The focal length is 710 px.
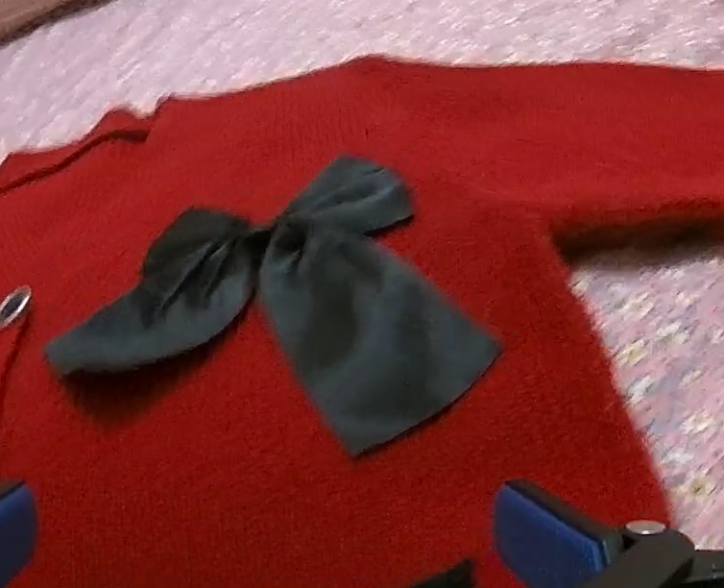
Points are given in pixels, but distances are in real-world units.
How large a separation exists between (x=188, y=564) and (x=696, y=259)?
206 millimetres

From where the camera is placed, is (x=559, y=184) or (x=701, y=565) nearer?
(x=701, y=565)

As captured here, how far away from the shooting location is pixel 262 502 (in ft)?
0.683

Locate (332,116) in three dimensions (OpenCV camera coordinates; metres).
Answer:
(-0.013, -0.089, 0.351)

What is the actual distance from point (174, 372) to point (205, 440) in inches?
1.32

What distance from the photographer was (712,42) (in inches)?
14.09

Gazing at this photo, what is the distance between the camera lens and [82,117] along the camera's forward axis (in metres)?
0.468

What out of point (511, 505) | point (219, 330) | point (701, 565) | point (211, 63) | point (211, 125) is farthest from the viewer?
point (211, 63)

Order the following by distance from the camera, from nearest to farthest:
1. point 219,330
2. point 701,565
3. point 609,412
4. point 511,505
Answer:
point 701,565 < point 511,505 < point 609,412 < point 219,330

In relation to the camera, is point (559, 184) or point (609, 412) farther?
point (559, 184)

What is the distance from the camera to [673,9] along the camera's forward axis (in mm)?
407

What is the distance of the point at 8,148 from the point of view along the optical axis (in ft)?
1.508

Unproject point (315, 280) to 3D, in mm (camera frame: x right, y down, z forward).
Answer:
(-17, -5, 259)

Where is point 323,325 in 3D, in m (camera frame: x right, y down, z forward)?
(-0.013, 0.011, 0.246)

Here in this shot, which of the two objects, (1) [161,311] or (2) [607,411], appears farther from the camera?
(1) [161,311]

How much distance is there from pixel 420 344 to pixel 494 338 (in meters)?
0.025

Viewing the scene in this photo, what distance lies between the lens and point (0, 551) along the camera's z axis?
10.0 cm

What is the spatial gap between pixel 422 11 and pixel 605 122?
0.713ft

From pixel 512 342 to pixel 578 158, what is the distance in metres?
0.104

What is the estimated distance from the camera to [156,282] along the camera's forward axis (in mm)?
278

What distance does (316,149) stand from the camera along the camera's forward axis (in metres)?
0.333

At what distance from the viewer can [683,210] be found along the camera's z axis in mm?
243

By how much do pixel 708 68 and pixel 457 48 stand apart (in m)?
0.153
